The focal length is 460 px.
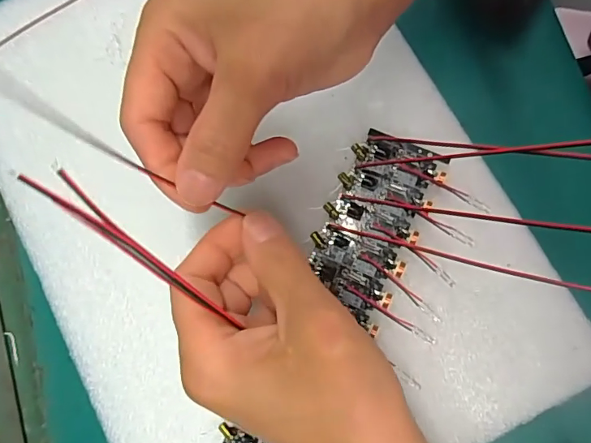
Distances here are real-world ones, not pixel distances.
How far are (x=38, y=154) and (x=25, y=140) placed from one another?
0.010m

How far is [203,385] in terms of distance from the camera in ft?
0.463

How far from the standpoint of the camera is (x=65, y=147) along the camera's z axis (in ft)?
0.795

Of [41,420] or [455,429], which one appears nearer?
[455,429]

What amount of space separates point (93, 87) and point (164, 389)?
0.159 m

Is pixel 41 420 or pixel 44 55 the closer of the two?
pixel 41 420

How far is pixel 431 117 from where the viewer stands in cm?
23.2

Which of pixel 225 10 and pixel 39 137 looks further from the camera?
pixel 39 137

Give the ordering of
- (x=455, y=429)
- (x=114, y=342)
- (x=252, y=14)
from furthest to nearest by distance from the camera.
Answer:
(x=114, y=342)
(x=455, y=429)
(x=252, y=14)

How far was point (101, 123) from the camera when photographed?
24.6 centimetres

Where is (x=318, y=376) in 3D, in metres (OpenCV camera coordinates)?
(0.007, 0.046, 0.135)

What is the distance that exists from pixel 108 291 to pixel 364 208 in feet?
0.427

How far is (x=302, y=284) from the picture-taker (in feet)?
0.489

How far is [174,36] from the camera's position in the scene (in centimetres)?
15.2

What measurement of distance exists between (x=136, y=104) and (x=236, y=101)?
0.036 meters

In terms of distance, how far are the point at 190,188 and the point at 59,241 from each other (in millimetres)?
113

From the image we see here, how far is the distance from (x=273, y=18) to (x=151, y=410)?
0.175m

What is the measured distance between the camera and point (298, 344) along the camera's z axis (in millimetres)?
140

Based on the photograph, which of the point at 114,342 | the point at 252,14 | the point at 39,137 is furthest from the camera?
the point at 39,137

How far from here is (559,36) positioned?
0.787 feet

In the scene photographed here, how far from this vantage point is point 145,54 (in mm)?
153

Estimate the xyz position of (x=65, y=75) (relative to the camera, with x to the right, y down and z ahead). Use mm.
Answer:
(-122, -77, 253)

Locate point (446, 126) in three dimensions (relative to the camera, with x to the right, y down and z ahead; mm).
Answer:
(76, -47, 231)
